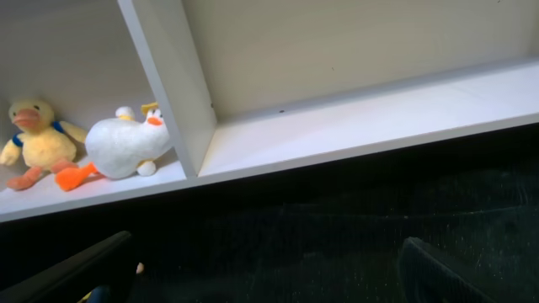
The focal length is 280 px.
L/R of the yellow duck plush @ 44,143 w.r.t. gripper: left
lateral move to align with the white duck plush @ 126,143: 6.9 inches left
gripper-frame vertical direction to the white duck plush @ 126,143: down
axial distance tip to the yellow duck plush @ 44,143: 11.1 inches
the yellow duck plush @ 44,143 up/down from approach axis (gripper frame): 4.1 inches down
